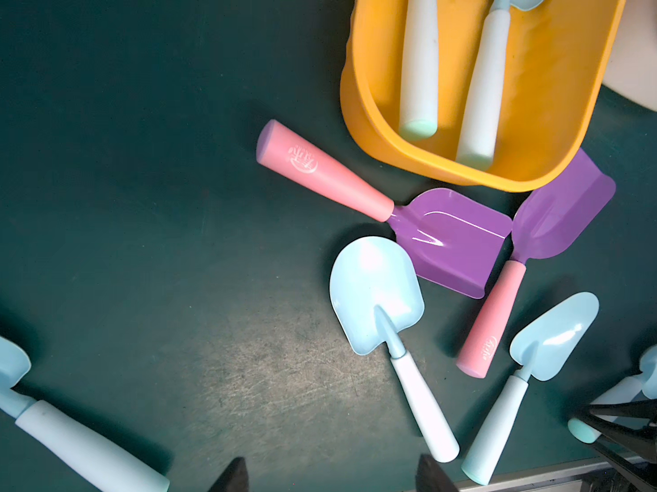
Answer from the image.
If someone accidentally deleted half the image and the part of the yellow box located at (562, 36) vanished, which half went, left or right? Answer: right
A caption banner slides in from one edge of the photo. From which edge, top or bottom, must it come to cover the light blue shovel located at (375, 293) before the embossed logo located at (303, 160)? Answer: bottom
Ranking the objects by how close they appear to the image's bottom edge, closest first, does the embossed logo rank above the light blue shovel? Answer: no
